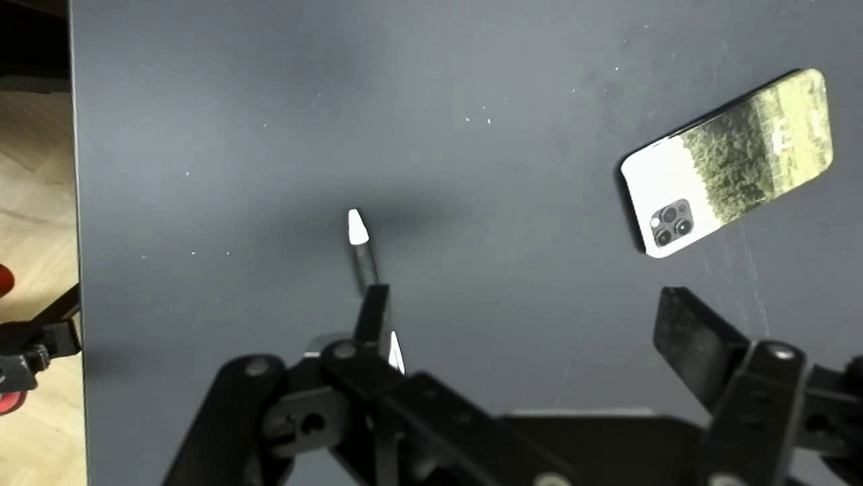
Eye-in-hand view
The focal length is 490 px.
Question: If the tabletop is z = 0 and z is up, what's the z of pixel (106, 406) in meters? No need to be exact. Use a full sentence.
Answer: Relative to the tabletop, the height of pixel (106, 406) is 0.00 meters.

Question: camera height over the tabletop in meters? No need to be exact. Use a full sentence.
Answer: The camera is 0.28 meters above the tabletop.

